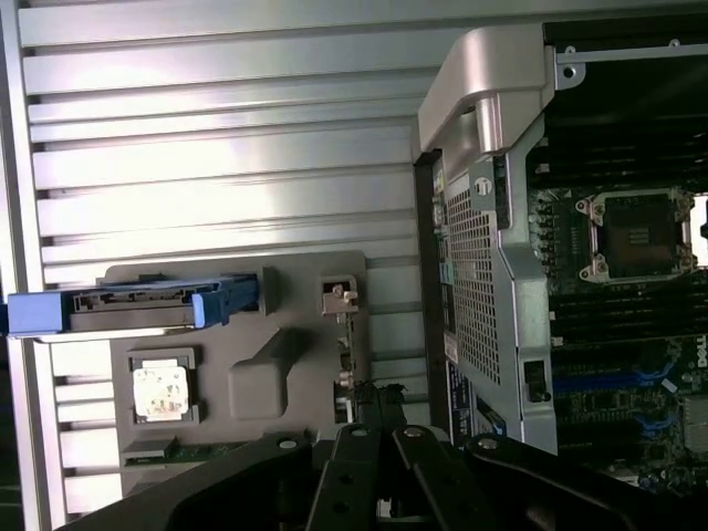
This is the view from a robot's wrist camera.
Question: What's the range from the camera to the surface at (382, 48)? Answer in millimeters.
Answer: 363mm.

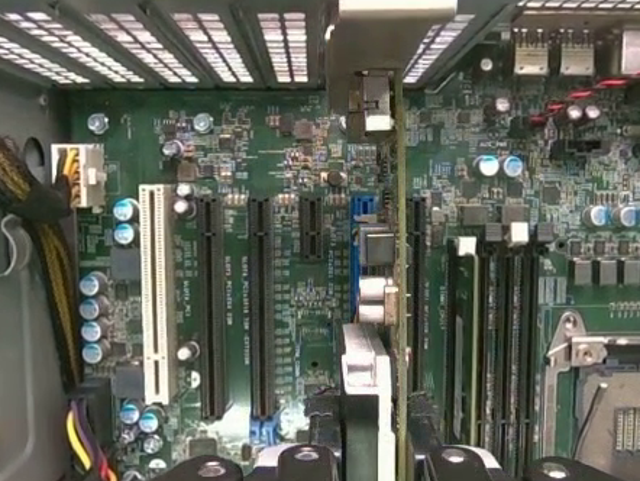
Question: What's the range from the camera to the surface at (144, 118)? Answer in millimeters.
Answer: 229mm.

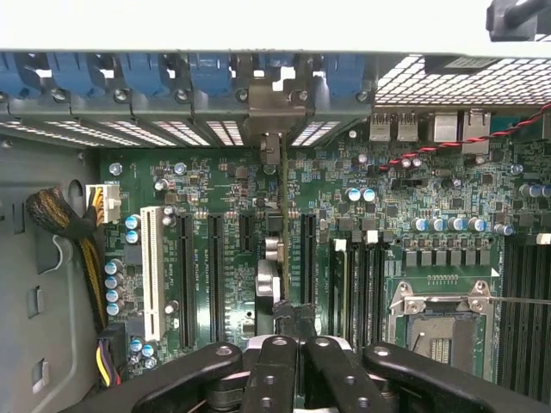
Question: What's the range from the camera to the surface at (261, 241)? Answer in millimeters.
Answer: 227mm.

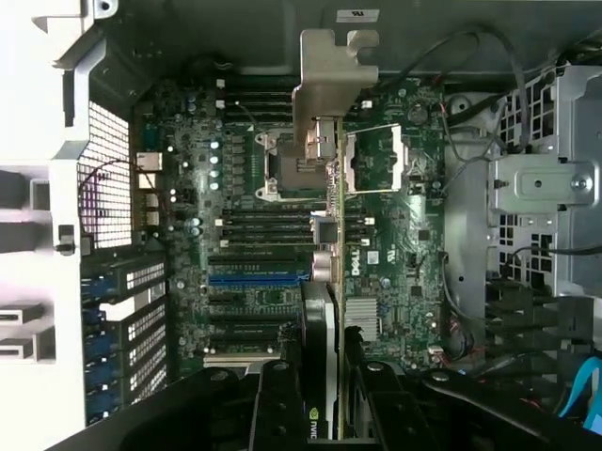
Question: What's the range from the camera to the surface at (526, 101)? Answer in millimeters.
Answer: 298mm.

